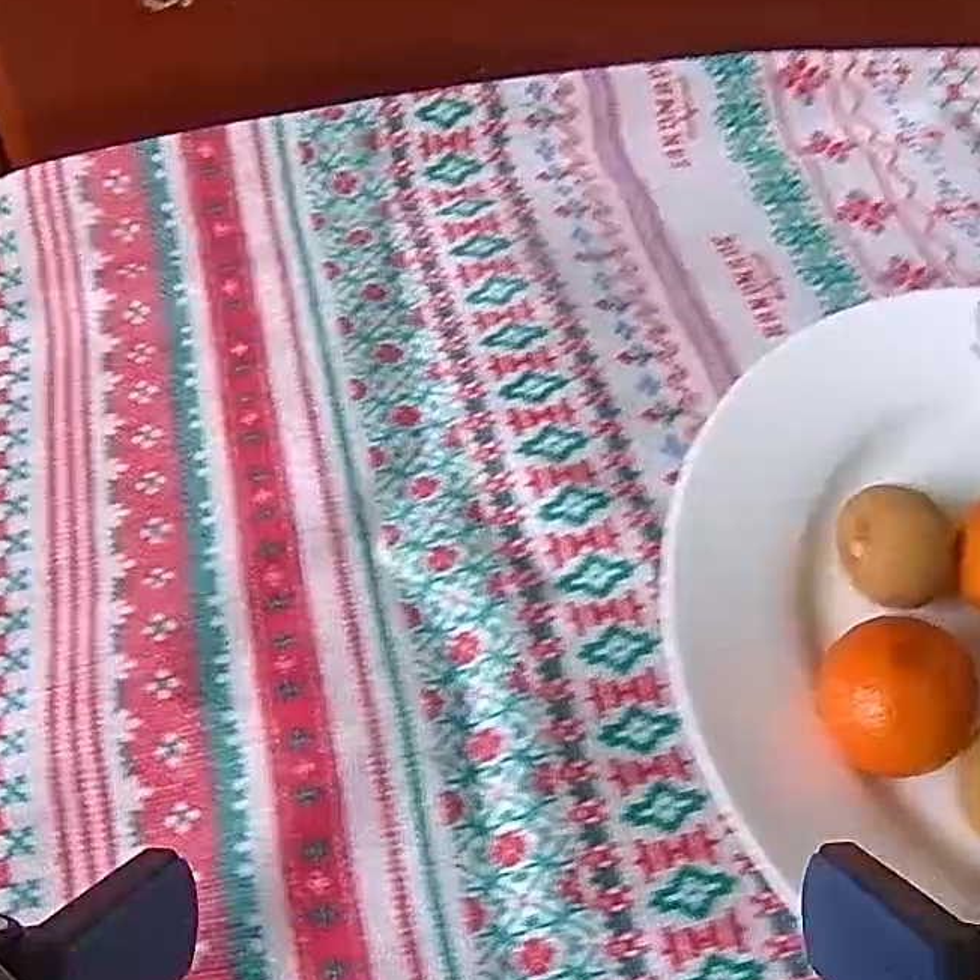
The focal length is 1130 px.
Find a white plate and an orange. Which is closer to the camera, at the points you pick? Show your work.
White plate: at (955, 394), depth: about 26.8 cm
Orange: at (896, 680), depth: about 20.0 cm
Depths: 20.0 < 26.8
Closer: orange
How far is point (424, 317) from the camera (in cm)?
29.2
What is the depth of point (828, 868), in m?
0.133
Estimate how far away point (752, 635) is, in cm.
22.7
